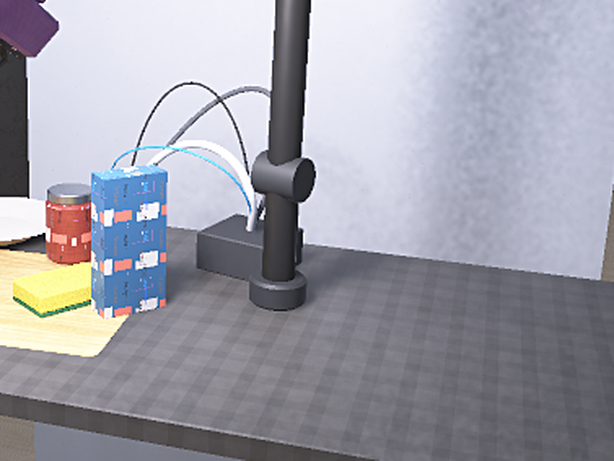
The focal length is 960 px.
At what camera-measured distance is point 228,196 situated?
1.81 m

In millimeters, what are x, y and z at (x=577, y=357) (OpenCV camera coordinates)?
(318, 148, 1176)

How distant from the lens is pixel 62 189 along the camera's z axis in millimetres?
1340

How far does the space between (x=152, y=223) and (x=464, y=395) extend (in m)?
0.42

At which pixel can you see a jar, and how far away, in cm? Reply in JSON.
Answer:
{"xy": [69, 223], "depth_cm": 132.5}

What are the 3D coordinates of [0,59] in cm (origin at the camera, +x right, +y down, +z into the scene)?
(-25.7, -14.3, 78.1)

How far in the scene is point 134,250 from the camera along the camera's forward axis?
1182 mm

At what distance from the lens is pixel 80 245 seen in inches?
52.82

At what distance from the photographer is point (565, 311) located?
130.6 centimetres

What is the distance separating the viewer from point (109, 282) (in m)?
1.18

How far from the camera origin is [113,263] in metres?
1.17

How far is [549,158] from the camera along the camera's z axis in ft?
5.49
